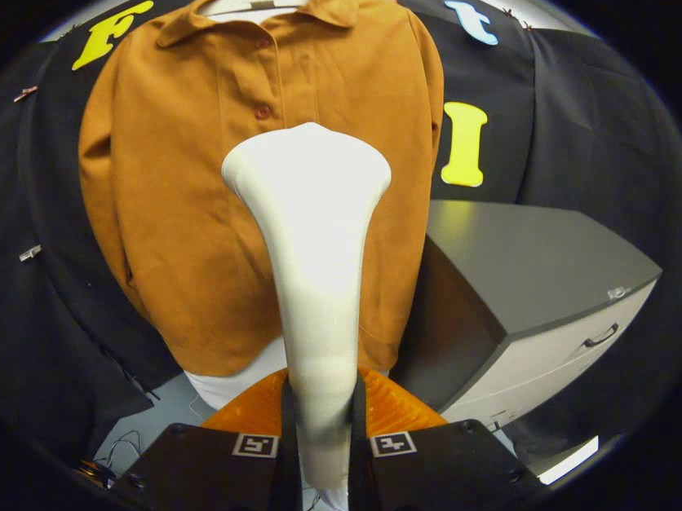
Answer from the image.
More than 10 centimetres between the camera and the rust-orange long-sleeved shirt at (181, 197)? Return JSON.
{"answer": true}

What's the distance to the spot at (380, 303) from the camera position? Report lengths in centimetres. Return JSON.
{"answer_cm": 32.2}

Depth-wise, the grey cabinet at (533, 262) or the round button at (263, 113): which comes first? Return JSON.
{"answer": "round button"}

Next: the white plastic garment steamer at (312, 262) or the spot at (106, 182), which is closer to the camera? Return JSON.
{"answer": "white plastic garment steamer at (312, 262)"}

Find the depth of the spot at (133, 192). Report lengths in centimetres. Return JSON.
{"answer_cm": 21.2}

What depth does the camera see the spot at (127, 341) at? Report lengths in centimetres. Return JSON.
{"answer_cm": 77.2}

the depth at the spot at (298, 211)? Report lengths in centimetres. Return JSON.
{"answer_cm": 10.5}

